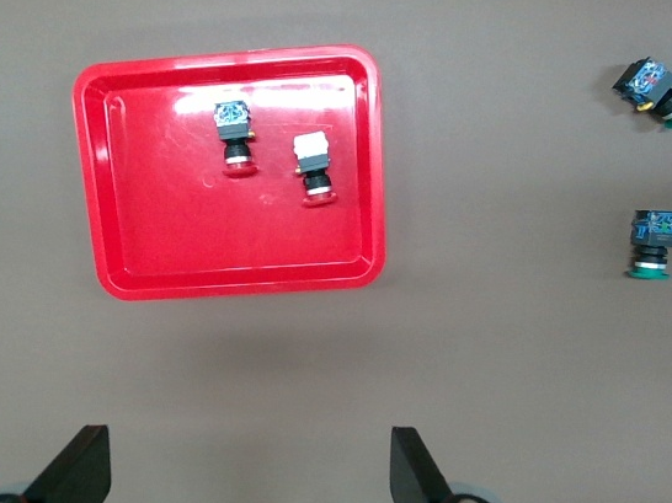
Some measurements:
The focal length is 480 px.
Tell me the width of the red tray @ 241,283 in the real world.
Edge to edge, the red tray @ 241,283 spans 0.333 meters.

